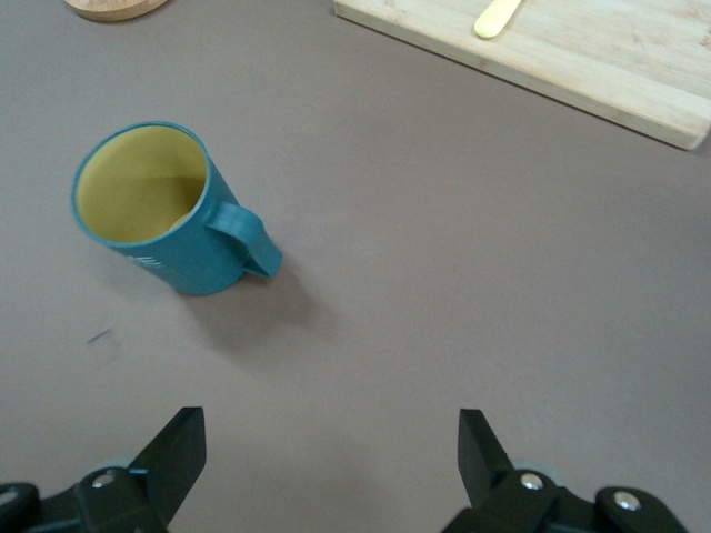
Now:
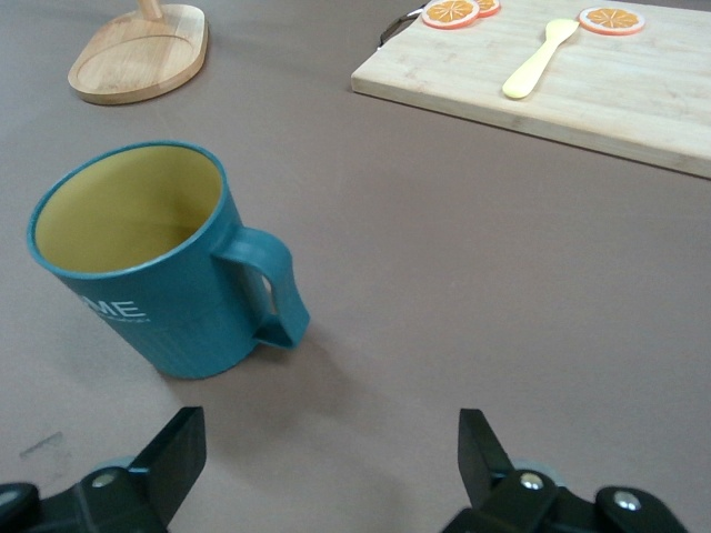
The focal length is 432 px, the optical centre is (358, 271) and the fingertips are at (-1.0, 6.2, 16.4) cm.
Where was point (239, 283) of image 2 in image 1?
[226, 237]
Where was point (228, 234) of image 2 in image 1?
[214, 208]
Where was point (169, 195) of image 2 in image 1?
[169, 157]
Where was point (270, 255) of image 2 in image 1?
[244, 225]
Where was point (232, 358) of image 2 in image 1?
[227, 281]
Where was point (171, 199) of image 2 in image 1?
[170, 160]
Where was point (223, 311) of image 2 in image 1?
[216, 256]
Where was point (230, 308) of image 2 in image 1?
[220, 253]
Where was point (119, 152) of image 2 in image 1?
[125, 130]
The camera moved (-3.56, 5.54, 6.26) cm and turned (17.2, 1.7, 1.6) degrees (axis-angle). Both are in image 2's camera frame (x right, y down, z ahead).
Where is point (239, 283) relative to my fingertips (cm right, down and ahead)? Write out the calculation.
Match in image 1: (226, 237)
Lens distortion: small
With the camera's turn undone = (226, 237) rotated by (-17.2, -1.7, -1.6) degrees = (209, 373)
Shift in y = 373 - 283 = 90 px
Pixels from centre = 373 - 271 = 102 px
Depth = (focal length * move down - pixels from centre * move ahead) / shift = (432 * 5.54 - 102 * 6.26) / 90 = (2393.28 - 638.52) / 90 = 1754.76 / 90 = 19.5 cm
Right of the camera = (x - centre x) * depth / focal length = (239 - 358) * 19.5 / 432 = -5.4 cm
Down from the camera = (y - centre y) * depth / focal length = (283 - 271) * 19.5 / 432 = 0.5 cm
From the fingertips = (right, down, depth) - fingertips = (-5.4, 0.5, 19.5) - (-1.0, 6.2, 16.4) = (-4.4, -5.7, 3.1) cm
Would closing now pinch that exact spot? no
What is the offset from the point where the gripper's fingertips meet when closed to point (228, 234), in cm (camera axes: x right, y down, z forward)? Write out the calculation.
Match in image 1: (214, 208)
Lens distortion: small
With the camera's turn undone = (214, 208) rotated by (-17.2, -1.7, -1.6) degrees = (199, 343)
Shift in y = 343 - 234 = 109 px
Pixels from centre = 343 - 271 = 72 px
Depth = (focal length * move down - pixels from centre * move ahead) / shift = (432 * 5.54 - 72 * 6.26) / 109 = (2393.28 - 450.72) / 109 = 1942.56 / 109 = 17.8 cm
Right of the camera = (x - centre x) * depth / focal length = (228 - 358) * 17.8 / 432 = -5.4 cm
Down from the camera = (y - centre y) * depth / focal length = (234 - 271) * 17.8 / 432 = -1.5 cm
From the fingertips = (right, down, depth) - fingertips = (-5.4, -1.5, 17.8) - (-1.0, 6.2, 16.4) = (-4.4, -7.7, 1.4) cm
Would closing now pinch that exact spot? no
